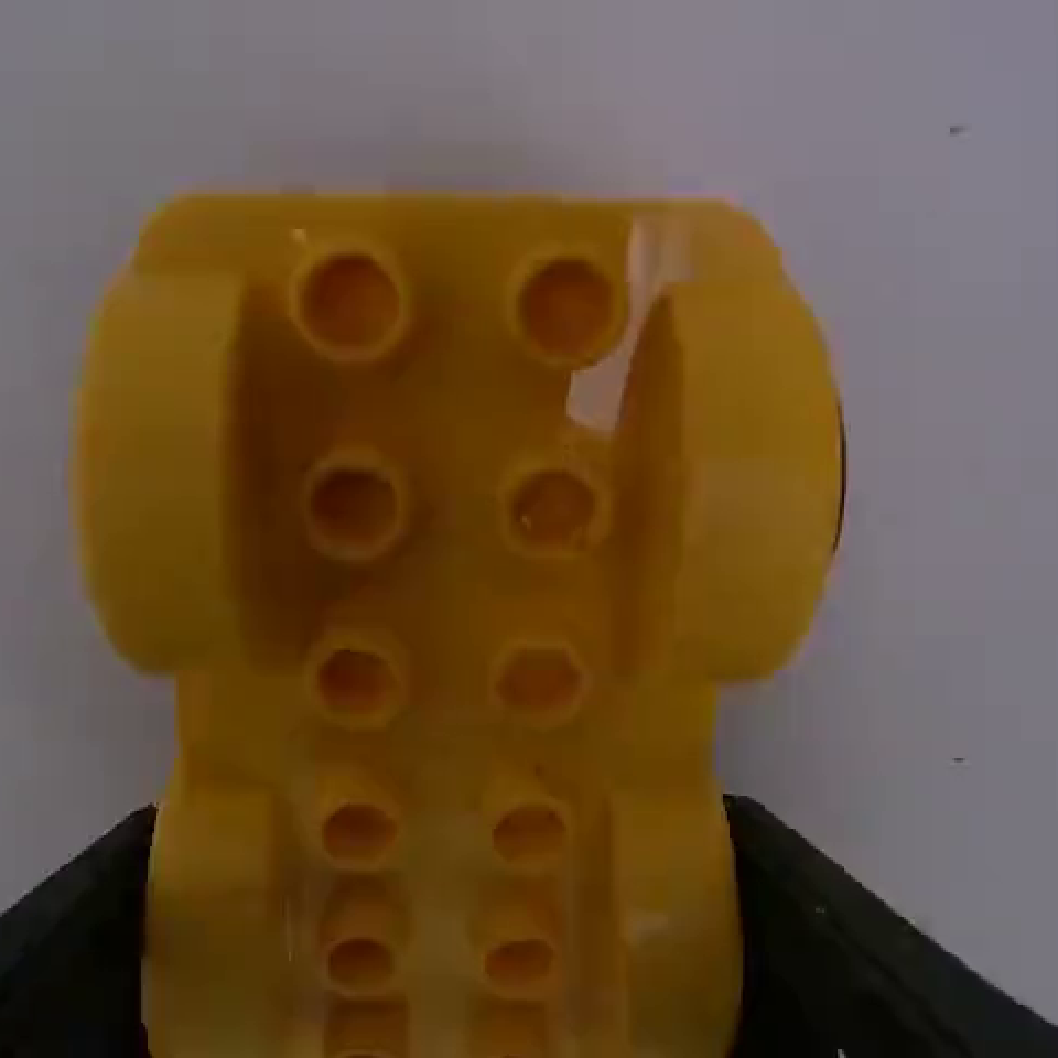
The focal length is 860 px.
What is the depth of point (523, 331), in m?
0.062
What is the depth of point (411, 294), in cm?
6.2
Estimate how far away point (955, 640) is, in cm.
10.7
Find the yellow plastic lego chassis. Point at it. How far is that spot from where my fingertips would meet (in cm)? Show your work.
Where the fingertips would meet: pixel (444, 849), depth ≈ 9.5 cm
Yellow plastic lego chassis: pixel (444, 417), depth ≈ 6.7 cm
Forward = object depth - fingertip depth = 6.7 - 9.5 = -2.8 cm
Right of the fingertips ≈ 0.0 cm
Down from the fingertips ≈ -4.4 cm
Total distance = √(forward² + right² + down²) = √((-2.8)² + 0.0² + (-4.4)²) = 5.2 cm
